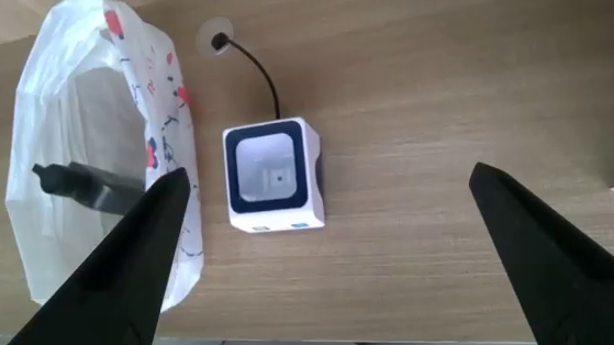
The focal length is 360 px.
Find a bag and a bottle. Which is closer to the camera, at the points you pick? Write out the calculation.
Bag: at (101, 97), depth ≈ 48.5 cm
Bottle: at (109, 192), depth ≈ 40.9 cm
Comparison: 40.9 < 48.5
Closer: bottle
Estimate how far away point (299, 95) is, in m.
0.444
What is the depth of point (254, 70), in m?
0.468
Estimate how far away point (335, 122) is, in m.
0.424
